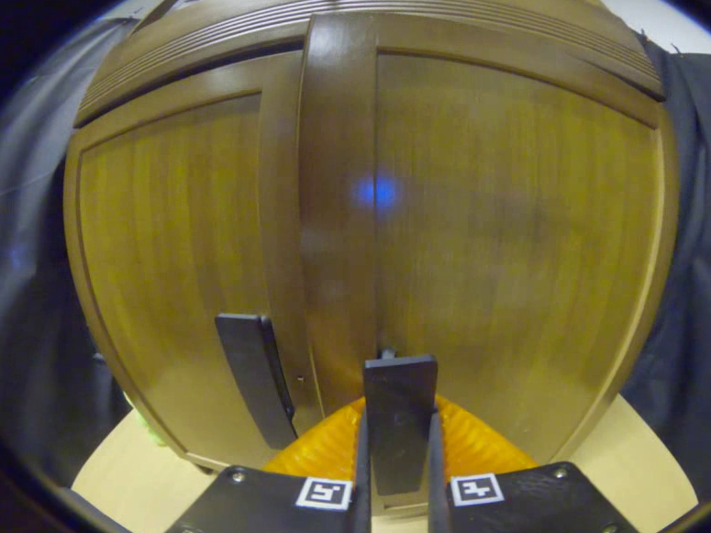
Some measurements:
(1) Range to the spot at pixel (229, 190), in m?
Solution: The spot at pixel (229, 190) sits about 0.115 metres away.
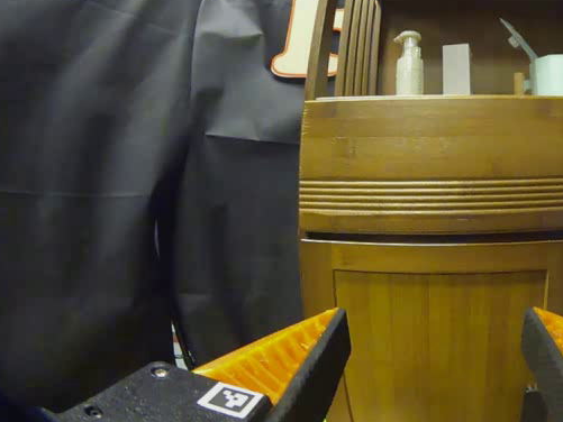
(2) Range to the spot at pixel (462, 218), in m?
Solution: The spot at pixel (462, 218) sits about 0.275 metres away.
